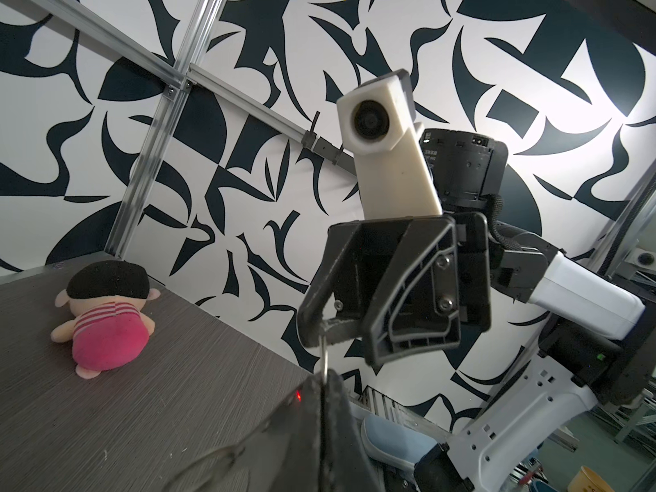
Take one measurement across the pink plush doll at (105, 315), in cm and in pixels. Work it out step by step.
Actual span ~ 17.0 cm
Edge pixels: (75, 274), (136, 356)
Span in pixels = sqrt((136 - 75)**2 + (356 - 274)**2) = 102 px
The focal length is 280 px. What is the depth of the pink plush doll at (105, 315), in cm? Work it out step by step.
Depth = focal length * actual span / span in pixels = 280 * 17.0 / 102 = 46.7 cm
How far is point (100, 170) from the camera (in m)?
0.57
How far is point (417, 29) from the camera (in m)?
0.59
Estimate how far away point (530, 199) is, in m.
0.63
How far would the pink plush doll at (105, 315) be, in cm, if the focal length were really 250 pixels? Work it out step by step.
Depth = focal length * actual span / span in pixels = 250 * 17.0 / 102 = 41.7 cm
